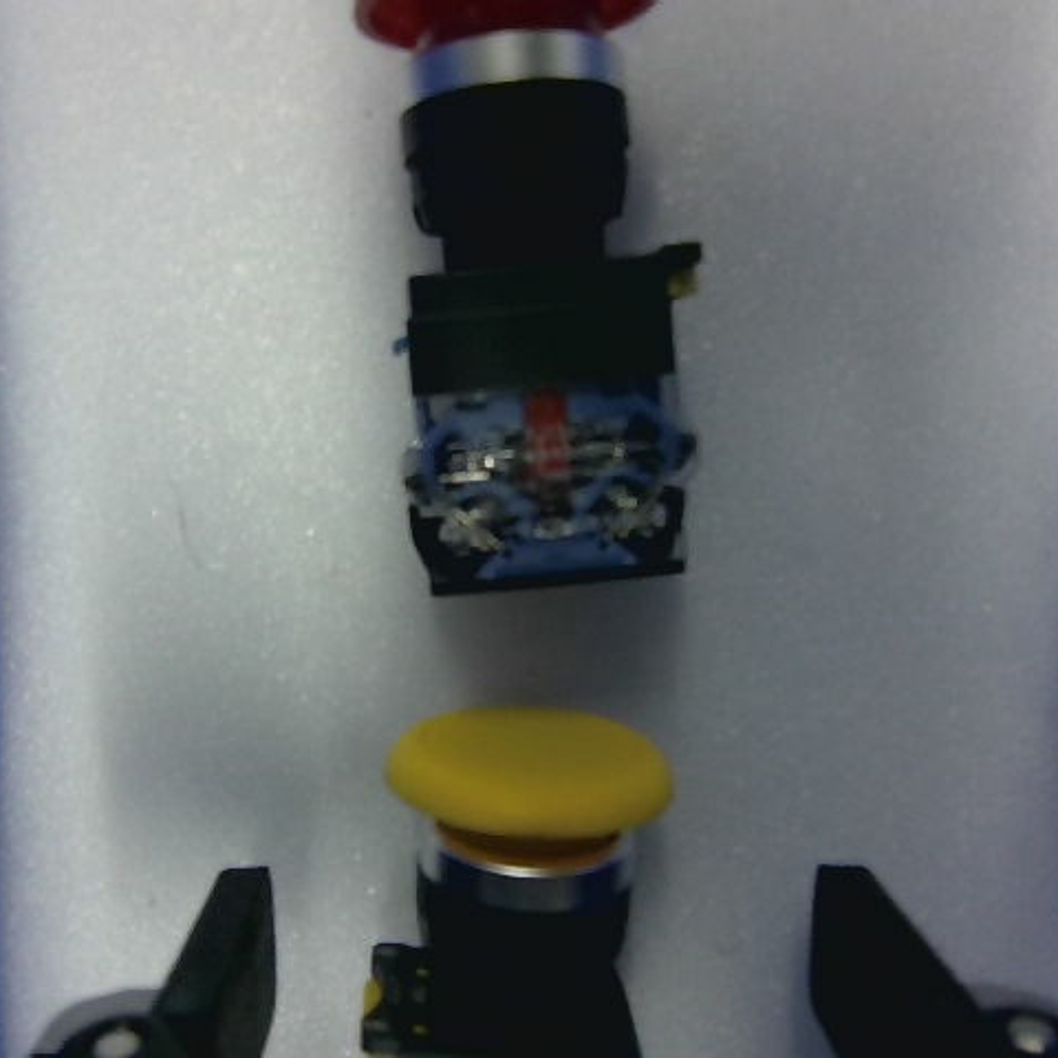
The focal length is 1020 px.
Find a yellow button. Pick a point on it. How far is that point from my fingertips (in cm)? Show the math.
Where the fingertips would meet: at (554, 899), depth ≈ 16.0 cm
Yellow button: at (497, 770), depth ≈ 13.5 cm
Ahead = object depth − fingertip depth = 13.5 − 16.0 = -2.5 cm
Right of the fingertips ≈ -1.0 cm
Down from the fingertips ≈ -2.6 cm
Straight-line distance = √(ahead² + right² + down²) = √((-2.5)² + (-1.0)² + (-2.6)²) = 3.7 cm
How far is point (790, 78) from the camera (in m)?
0.151
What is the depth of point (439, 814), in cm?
13.4
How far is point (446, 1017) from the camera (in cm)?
13.7
